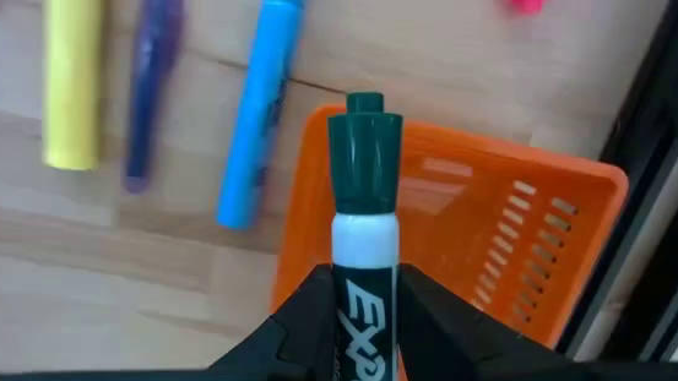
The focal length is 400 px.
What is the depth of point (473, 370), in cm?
6.1
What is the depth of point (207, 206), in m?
0.192
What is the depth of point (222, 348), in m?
0.223
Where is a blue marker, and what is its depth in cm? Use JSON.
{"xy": [260, 116], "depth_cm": 16.8}
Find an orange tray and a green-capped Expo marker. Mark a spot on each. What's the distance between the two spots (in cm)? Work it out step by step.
Orange tray: at (520, 221), depth ≈ 19.3 cm
Green-capped Expo marker: at (362, 245), depth ≈ 8.6 cm
Offset across the image ≈ 8.5 cm
Depth offset = 19.3 - 8.6 = 10.7 cm
Distance = sqrt(offset across the image^2 + depth offset^2) = sqrt(8.5^2 + 10.7^2) = 13.7 cm
